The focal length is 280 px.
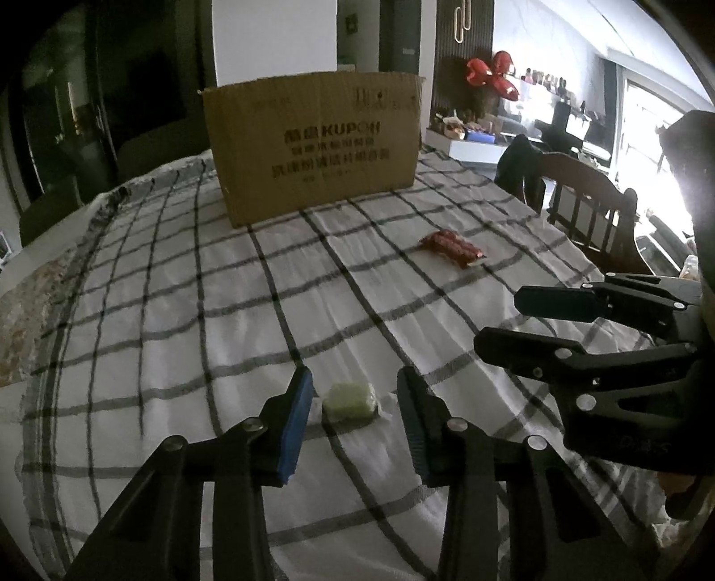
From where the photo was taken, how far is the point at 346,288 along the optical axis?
20.5 centimetres

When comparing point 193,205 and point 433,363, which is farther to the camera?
point 193,205

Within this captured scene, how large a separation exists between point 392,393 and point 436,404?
0.208 feet

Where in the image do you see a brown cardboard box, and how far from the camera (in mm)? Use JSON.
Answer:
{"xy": [313, 143], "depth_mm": 234}

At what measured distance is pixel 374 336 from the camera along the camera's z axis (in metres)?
0.18

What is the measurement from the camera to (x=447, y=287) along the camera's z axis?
0.678 feet

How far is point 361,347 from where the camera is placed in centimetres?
17.0

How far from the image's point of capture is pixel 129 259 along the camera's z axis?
0.793 feet

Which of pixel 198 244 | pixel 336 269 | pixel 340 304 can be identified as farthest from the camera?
pixel 198 244

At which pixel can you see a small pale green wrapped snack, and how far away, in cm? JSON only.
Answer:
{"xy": [350, 401], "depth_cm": 13.8}

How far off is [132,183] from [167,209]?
31.6 centimetres

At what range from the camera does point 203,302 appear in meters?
0.20

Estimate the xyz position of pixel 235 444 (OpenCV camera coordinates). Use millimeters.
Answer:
(-35, 41, 67)

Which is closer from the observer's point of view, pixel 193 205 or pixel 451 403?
pixel 451 403

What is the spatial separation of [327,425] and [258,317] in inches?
3.57

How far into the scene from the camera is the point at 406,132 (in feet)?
0.87

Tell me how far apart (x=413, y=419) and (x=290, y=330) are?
0.11 metres

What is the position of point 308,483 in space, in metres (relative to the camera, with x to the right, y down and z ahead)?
(-0.023, 0.089, 0.114)

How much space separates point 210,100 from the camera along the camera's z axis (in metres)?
0.16
